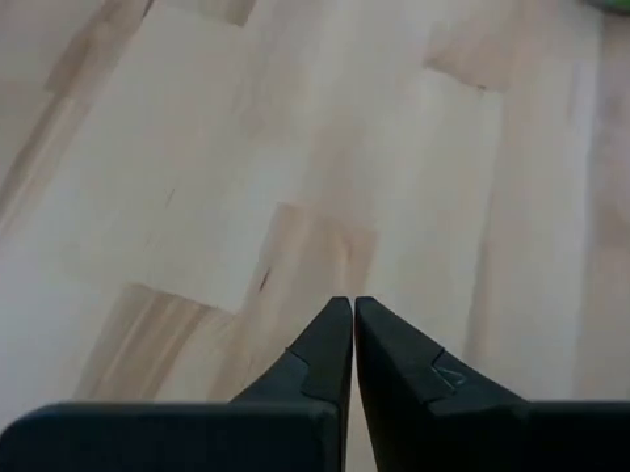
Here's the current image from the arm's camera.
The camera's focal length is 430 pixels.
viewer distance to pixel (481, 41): 22 centimeters
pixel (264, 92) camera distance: 19 centimeters
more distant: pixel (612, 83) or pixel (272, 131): pixel (612, 83)
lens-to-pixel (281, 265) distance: 17 centimeters
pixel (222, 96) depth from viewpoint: 19 centimeters
